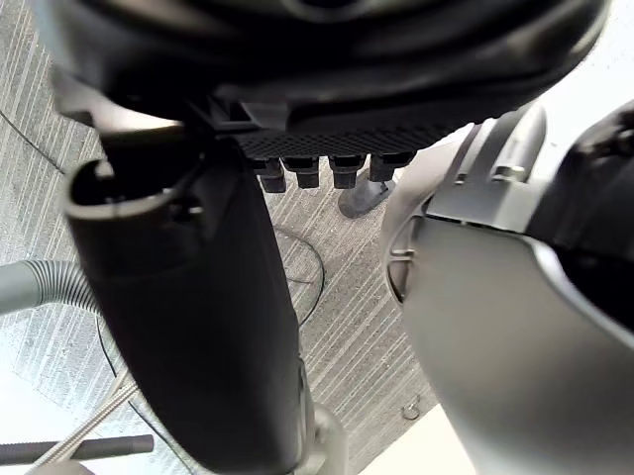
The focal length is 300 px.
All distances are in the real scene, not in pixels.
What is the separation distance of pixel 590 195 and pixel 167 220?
121mm

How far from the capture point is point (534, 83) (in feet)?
0.160

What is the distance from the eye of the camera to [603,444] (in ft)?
0.278

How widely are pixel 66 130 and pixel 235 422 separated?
899mm

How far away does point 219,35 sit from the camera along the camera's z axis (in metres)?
0.040

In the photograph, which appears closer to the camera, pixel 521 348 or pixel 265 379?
pixel 265 379

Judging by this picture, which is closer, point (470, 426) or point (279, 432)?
point (279, 432)

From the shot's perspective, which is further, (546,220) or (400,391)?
(400,391)

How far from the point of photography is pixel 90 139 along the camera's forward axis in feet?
2.261

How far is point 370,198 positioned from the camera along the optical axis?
63.2 cm

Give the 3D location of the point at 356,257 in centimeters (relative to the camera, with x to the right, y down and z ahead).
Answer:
(7.6, 3.8, 67.1)

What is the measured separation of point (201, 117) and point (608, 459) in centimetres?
13.8

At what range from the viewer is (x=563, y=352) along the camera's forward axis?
0.093m

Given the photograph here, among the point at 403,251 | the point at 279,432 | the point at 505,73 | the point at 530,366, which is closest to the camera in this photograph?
the point at 505,73

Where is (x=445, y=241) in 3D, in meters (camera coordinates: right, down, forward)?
(0.057, 0.001, 0.138)

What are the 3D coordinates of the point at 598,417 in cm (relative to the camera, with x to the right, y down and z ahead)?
(8.1, 5.1, 8.5)

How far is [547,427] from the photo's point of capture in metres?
0.098

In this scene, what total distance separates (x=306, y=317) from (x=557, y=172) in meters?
0.657

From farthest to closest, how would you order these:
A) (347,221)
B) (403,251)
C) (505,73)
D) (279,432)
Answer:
(347,221) → (403,251) → (279,432) → (505,73)

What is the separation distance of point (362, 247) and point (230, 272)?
0.618 metres

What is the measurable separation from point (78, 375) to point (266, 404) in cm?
112.7

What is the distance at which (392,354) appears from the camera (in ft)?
2.331

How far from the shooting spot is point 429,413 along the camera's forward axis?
71.6cm
